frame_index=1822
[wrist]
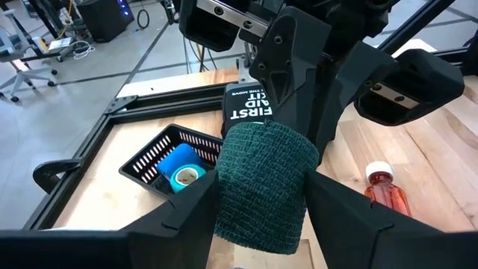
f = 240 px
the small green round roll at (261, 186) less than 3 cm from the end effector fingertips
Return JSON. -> {"value": true}
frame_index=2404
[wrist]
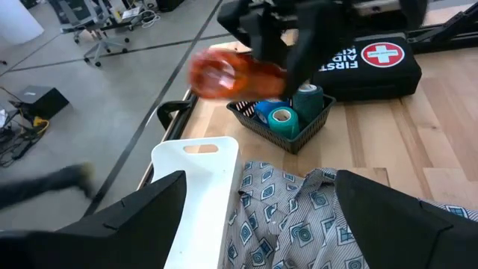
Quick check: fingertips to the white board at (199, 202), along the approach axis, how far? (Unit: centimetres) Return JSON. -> {"value_cm": 21.4}
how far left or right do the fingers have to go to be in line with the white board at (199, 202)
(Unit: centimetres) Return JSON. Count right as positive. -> {"right_cm": -7.4}
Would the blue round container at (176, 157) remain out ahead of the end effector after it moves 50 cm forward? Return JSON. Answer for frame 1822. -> {"value": false}
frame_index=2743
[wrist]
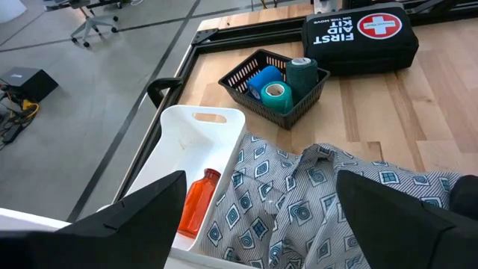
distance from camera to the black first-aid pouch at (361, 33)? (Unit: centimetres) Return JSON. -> {"value_cm": 39.6}
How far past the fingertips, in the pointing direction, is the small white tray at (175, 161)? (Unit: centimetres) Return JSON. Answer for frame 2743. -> {"value_cm": 25.6}
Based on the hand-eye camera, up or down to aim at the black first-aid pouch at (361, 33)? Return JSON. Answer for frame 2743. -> {"value": "up"}
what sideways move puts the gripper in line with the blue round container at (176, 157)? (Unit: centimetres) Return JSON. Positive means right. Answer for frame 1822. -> {"right_cm": -10.2}
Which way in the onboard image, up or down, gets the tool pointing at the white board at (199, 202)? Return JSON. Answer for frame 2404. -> {"value": "down"}
